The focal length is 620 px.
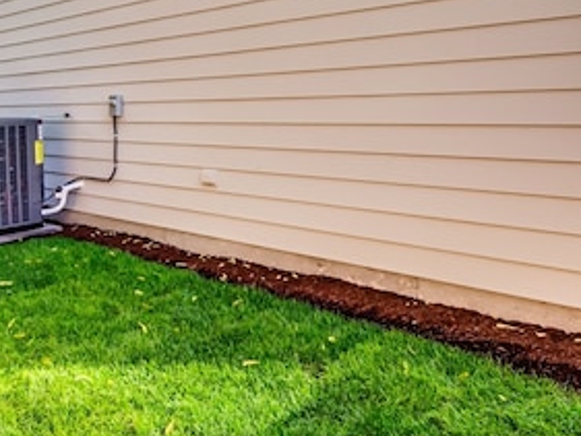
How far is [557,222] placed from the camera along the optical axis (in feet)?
9.08

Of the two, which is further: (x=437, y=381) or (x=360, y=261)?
(x=360, y=261)

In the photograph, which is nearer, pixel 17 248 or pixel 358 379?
pixel 358 379

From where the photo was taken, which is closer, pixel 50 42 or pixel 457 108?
pixel 457 108

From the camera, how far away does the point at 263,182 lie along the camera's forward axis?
13.2 feet

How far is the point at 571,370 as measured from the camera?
2.52 meters

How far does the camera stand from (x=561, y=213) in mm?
2748

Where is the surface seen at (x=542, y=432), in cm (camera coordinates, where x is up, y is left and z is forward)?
(-69, -82, 211)

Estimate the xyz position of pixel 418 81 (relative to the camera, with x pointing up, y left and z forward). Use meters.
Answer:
(0.72, -0.67, 3.17)

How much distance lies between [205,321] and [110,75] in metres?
2.78

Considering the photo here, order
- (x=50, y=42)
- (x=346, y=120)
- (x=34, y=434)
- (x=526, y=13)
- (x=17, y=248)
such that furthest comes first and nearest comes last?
1. (x=50, y=42)
2. (x=17, y=248)
3. (x=346, y=120)
4. (x=526, y=13)
5. (x=34, y=434)

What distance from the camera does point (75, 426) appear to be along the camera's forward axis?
88.7 inches

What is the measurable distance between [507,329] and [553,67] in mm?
1207

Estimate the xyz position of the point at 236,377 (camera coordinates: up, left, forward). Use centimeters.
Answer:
(-63, 22, 260)

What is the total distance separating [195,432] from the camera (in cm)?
219

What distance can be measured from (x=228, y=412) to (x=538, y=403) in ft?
3.62

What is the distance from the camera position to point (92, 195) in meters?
5.49

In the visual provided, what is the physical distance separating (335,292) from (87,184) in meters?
2.93

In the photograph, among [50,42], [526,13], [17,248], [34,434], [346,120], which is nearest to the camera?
[34,434]

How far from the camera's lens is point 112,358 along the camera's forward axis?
111 inches

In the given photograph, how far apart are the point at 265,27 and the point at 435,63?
4.13 feet

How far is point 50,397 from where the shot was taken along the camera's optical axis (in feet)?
8.12

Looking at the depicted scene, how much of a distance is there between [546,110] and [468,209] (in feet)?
2.00
